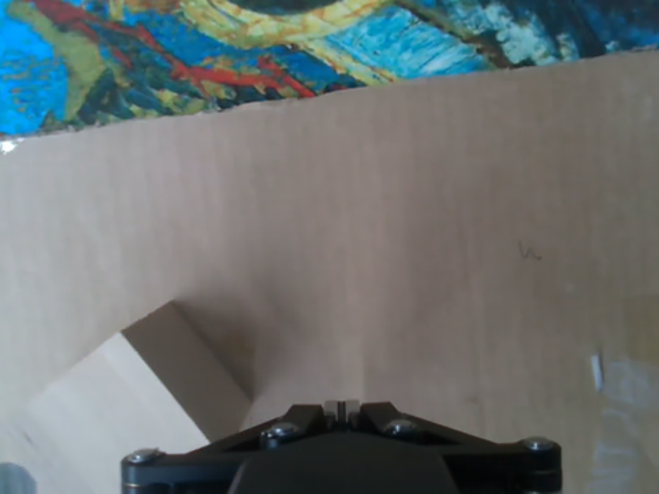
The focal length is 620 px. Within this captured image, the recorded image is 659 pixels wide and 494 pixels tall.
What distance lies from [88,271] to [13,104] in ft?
0.267

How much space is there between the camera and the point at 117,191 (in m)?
0.279

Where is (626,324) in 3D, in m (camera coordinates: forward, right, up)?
(0.277, 0.135, -0.035)

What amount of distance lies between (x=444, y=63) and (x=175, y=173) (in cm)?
12.9

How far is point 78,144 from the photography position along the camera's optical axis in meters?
0.279

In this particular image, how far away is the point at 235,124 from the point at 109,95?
0.058 meters

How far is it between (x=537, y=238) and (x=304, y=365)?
120 mm

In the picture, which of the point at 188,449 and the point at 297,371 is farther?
the point at 297,371

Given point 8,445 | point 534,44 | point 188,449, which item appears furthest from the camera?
point 8,445

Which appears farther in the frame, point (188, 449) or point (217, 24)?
point (217, 24)

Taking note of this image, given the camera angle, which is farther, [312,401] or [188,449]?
[312,401]

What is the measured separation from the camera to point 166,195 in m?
0.279

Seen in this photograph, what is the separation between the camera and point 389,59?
0.898 feet

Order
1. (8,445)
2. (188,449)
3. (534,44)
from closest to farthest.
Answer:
1. (188,449)
2. (534,44)
3. (8,445)

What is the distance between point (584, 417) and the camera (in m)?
0.283

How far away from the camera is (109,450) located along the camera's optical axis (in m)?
0.229

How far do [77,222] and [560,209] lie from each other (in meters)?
0.215

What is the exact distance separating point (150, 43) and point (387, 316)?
0.527ft

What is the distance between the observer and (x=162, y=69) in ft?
0.912

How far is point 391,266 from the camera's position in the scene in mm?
277

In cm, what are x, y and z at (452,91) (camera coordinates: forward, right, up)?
(27.1, 5.4, 6.9)

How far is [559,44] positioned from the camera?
0.270 m

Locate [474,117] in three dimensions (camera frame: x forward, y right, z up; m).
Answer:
(0.271, 0.064, 0.057)
